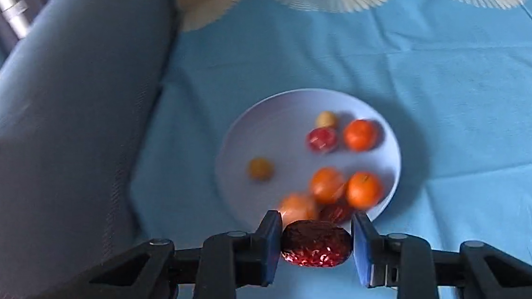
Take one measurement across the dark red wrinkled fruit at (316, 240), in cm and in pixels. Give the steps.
Real size ≈ 1.8 cm
Edge pixels: (316, 221), (316, 267)
Apparent size = 267 - 221 = 46 px
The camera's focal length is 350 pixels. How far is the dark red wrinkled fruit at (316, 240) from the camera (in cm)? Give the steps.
Distance = focal length · real size / apparent size = 350 · 1.8 / 46 = 13.7 cm
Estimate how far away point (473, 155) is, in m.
0.40
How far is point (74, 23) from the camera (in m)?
0.35
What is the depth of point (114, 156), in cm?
34.8
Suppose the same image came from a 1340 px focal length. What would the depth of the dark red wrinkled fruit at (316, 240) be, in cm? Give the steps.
Distance = focal length · real size / apparent size = 1340 · 1.8 / 46 = 52.4 cm
